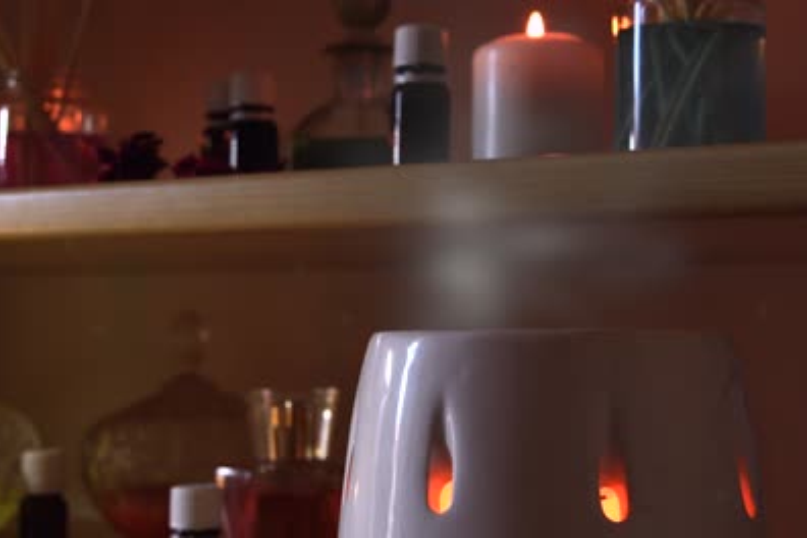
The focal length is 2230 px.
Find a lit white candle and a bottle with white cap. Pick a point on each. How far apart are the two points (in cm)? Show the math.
Lit white candle: pixel (539, 94), depth ≈ 107.7 cm
Bottle with white cap: pixel (420, 96), depth ≈ 111.6 cm
Gap in the image plane ≈ 5.6 cm
Depth gap = 111.6 − 107.7 = 3.9 cm
Straight-line distance = √(gap in the image plane² + depth gap²) = √(5.6² + 3.9²) = 6.8 cm
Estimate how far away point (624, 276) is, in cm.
123.0
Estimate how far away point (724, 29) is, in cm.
102.4
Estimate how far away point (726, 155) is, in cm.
95.8
